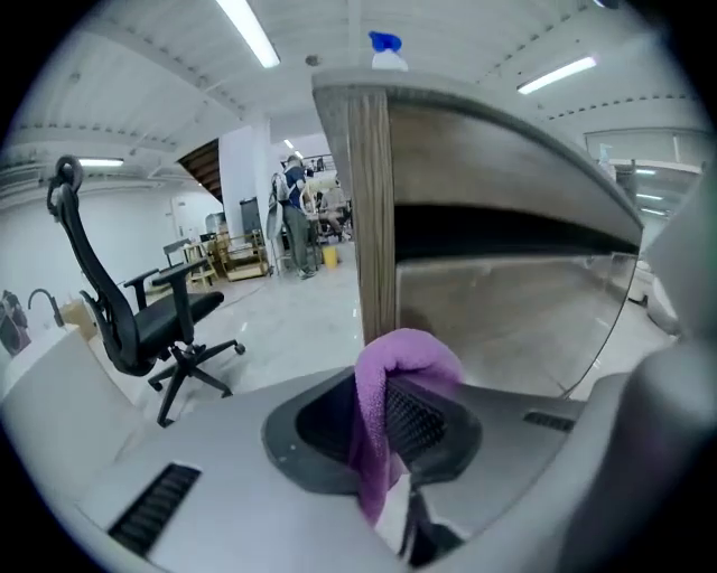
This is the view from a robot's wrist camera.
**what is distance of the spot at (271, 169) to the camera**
~224.9cm

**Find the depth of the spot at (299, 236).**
~197.3cm

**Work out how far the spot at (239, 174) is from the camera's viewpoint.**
~225.6cm

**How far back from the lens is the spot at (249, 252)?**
~255.5cm

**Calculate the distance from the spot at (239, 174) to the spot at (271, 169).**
~67.4cm

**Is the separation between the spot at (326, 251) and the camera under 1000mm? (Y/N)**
N

